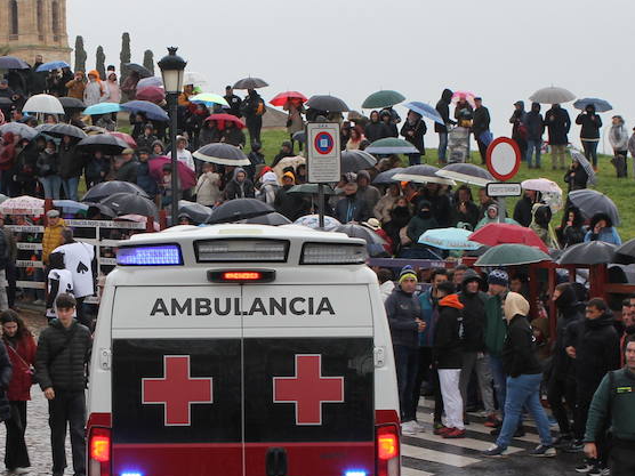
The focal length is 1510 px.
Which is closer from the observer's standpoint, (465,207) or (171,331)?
(171,331)

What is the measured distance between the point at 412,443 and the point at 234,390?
8.30m

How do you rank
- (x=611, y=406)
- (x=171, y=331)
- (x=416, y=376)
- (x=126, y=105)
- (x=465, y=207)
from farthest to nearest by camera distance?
1. (x=126, y=105)
2. (x=465, y=207)
3. (x=416, y=376)
4. (x=611, y=406)
5. (x=171, y=331)

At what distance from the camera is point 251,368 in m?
9.64

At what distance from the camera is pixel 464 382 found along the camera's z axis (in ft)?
61.7

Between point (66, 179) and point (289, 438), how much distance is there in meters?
20.2

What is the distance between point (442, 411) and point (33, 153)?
1351 cm

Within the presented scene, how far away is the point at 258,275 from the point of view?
9.70m

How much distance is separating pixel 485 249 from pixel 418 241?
3.70 m

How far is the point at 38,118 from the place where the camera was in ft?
116

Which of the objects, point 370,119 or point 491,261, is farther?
point 370,119

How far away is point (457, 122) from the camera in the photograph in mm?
37361

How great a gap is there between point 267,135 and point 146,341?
131 feet

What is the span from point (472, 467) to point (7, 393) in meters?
5.02

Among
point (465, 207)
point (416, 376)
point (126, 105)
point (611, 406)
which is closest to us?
point (611, 406)

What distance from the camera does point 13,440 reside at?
1554 cm

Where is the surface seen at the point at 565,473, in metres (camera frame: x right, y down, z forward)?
(2.58, 2.46, 16.08)

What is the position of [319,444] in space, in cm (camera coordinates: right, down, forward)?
(1, 132, 968)

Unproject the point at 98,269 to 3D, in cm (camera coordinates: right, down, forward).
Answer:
(-376, 55, 2571)

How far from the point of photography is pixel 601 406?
41.2 ft

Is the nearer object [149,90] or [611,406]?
[611,406]

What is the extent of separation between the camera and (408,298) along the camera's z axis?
59.6 feet

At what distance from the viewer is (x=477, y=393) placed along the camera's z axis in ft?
64.4
